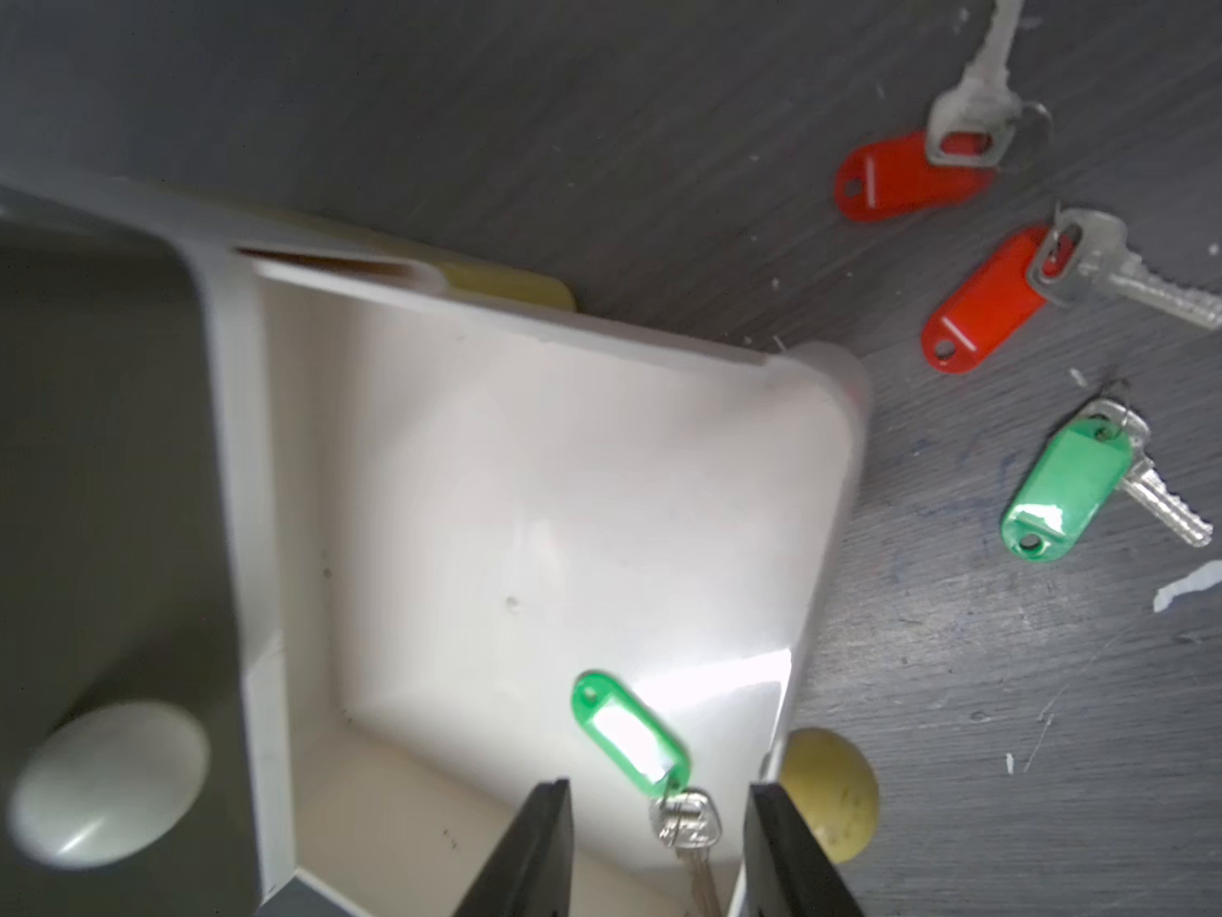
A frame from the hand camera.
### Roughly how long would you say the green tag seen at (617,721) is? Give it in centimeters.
Looks like 4.9 cm.

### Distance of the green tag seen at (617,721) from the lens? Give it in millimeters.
Estimated at 184 mm.

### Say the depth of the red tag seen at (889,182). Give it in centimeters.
17.5 cm.

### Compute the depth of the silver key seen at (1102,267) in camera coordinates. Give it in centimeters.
It's 16.0 cm away.

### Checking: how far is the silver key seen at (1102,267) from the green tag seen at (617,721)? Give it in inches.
About 7.8 in.

